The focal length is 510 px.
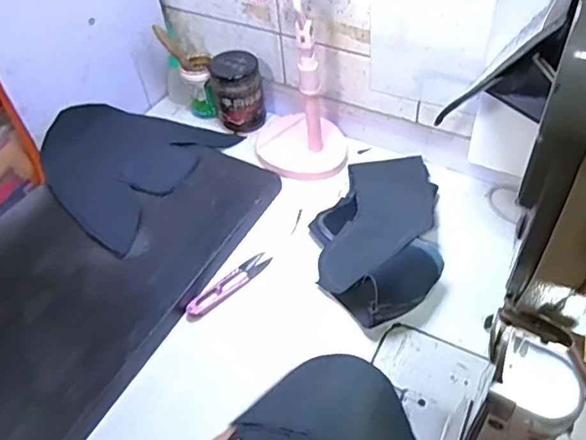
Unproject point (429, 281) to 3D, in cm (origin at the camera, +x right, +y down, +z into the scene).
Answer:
(13.9, 6.2, 51.2)

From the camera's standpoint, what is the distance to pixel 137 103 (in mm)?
768

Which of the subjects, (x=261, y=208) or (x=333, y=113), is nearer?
(x=261, y=208)

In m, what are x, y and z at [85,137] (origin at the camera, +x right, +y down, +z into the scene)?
(-0.262, -0.108, 0.695)

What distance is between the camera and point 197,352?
538mm

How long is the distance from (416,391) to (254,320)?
0.179 meters

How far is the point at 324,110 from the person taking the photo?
2.351ft

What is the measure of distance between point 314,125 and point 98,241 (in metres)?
0.281

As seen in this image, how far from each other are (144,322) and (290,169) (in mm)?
260

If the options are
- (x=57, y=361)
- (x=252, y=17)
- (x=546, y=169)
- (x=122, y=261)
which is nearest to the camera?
(x=546, y=169)

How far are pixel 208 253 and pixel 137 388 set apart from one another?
0.477 ft

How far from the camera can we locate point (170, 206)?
0.627 meters

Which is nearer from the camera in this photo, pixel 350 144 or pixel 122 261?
pixel 122 261

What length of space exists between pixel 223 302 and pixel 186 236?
0.291 ft

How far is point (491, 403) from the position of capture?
29.6 centimetres

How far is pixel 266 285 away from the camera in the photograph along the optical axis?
1.867ft

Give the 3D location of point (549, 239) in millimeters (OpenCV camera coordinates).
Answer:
(89, 7, 168)

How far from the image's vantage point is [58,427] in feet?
1.551

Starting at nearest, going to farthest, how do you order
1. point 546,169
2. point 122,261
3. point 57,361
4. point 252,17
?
point 546,169 < point 57,361 < point 122,261 < point 252,17

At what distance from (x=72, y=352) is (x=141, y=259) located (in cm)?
11.2

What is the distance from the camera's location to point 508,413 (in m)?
0.291

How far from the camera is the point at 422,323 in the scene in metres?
0.521

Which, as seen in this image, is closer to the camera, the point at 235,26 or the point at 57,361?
the point at 57,361
